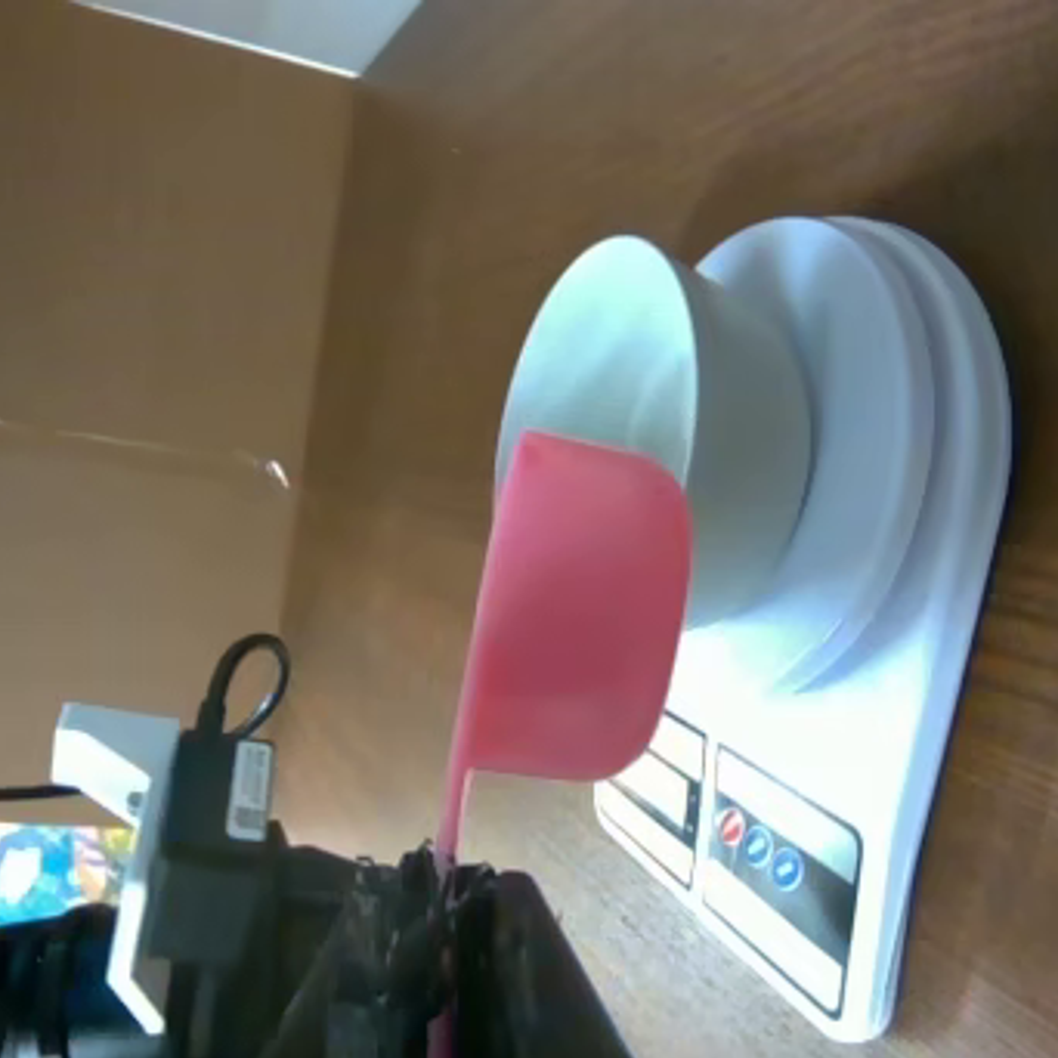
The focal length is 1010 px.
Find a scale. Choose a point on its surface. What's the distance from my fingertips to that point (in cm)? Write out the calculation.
Where the fingertips would meet: pixel (465, 924), depth ~ 9.5 cm
Scale: pixel (768, 805), depth ~ 29.6 cm
Forward = object depth - fingertip depth = 29.6 - 9.5 = 20.1 cm
Right of the fingertips ~ 8.9 cm
Down from the fingertips ~ 3.9 cm
Total distance = sqrt(forward**2 + right**2 + down**2) = sqrt(20.1**2 + 8.9**2 + 3.9**2) = 22.3 cm
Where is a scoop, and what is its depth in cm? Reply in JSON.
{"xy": [583, 598], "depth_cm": 11.4}
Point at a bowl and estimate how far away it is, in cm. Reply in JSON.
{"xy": [685, 341], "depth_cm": 24.4}
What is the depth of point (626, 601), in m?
0.115
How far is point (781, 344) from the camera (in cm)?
27.0
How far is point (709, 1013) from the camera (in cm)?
34.2
